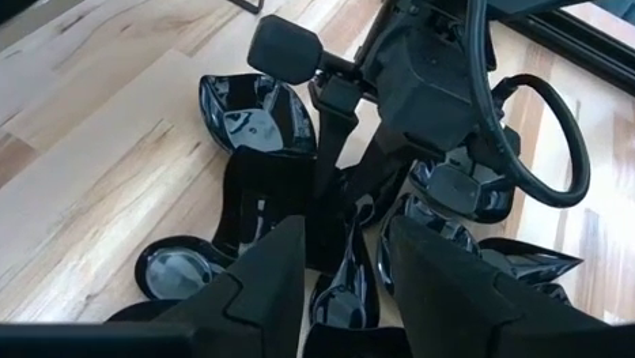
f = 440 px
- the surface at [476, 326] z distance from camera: 6.5 centimeters
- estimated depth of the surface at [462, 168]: 38.3 centimeters
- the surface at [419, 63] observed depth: 21.1 centimeters
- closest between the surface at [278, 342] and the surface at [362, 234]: the surface at [278, 342]
